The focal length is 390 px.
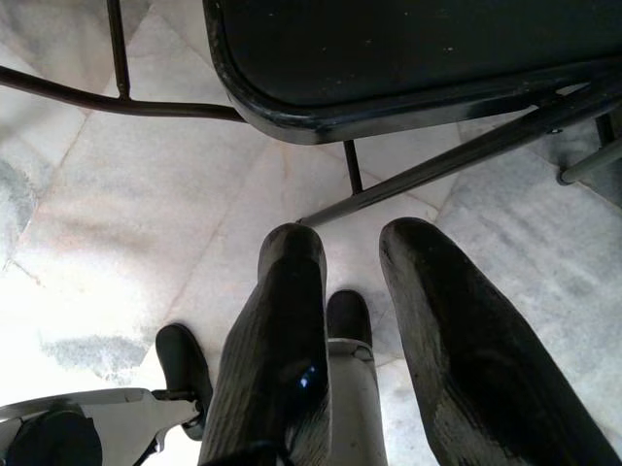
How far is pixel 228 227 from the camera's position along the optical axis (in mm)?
670

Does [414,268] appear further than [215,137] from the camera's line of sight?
No

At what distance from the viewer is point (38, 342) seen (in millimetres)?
693

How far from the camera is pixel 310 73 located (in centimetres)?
26.9

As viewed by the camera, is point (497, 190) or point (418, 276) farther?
point (497, 190)

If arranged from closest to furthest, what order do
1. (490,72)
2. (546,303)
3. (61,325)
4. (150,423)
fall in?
1. (490,72)
2. (150,423)
3. (546,303)
4. (61,325)

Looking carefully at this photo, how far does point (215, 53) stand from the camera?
0.29m

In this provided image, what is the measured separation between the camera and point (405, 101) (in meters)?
0.26

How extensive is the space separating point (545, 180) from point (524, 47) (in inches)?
17.77

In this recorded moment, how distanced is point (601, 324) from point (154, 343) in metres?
0.73

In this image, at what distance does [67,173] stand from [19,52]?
0.26 metres

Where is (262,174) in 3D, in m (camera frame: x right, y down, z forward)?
(-0.085, -0.094, 0.671)

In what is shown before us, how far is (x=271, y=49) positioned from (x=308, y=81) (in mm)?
38

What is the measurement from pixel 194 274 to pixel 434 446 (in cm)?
64.0

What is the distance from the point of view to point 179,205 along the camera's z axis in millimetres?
682

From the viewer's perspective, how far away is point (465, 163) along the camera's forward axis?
349mm

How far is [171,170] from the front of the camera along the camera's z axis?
688 millimetres

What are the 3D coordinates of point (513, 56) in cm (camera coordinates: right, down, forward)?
(12.9, -11.1, 25.1)

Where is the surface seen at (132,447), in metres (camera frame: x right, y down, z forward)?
(-0.188, 0.227, 0.406)

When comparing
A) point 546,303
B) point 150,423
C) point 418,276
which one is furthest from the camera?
point 546,303

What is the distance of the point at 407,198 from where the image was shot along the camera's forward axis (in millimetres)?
645

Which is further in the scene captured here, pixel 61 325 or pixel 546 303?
pixel 61 325

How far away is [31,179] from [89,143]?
0.13m
